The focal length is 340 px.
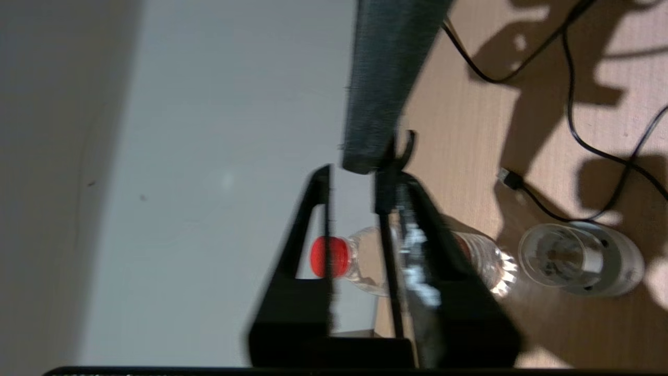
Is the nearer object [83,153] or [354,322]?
[83,153]

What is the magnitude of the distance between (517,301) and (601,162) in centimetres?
16.5

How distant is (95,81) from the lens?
1.208 ft

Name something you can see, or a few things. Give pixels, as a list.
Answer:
- cable [513, 181]

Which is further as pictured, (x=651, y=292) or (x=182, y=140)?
(x=182, y=140)

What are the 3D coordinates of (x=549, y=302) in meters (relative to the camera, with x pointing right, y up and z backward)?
(0.216, -0.111, -0.342)

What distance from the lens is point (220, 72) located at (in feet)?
1.412

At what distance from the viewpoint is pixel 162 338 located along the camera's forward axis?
385 millimetres

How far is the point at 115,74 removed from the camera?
14.88 inches

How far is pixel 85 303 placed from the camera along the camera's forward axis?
0.355m

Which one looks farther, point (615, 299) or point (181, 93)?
point (181, 93)

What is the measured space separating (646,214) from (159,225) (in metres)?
0.475

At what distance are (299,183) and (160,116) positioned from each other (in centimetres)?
18.8

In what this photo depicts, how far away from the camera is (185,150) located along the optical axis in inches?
16.01

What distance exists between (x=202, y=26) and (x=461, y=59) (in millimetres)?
362

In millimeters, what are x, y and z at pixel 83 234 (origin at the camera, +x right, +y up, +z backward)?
(-265, -44, -357)

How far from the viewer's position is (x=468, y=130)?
470 mm

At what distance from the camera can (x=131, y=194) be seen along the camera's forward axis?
0.379 meters
